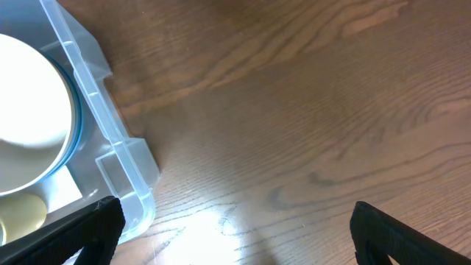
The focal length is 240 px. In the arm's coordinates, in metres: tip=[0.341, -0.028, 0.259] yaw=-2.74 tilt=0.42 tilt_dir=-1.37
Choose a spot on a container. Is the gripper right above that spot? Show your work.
Container: at (112, 165)
Where the gripper would land: (217, 152)
Offset right in the picture ≈ -0.152 m
Offset up in the picture ≈ -0.019 m
Picture right, in the arm's axes = (cos(yaw), sin(yaw)) = (cos(-2.74), sin(-2.74)) = (-0.920, -0.391)
Picture up, in the arm's axes = (-sin(yaw), cos(yaw)) = (0.391, -0.920)
Move = offset right × picture right + offset up × picture up = -0.152 × (-0.920, -0.391) + (-0.019) × (0.391, -0.920) = (0.132, 0.077) m
Goal = tip + move = (0.341, -0.028) + (0.132, 0.077) = (0.473, 0.049) m
Distance to move = √(0.132² + 0.077²) = 0.153 m
Lined up (within 0.02 m)? 0.153 ≥ 0.02, so no
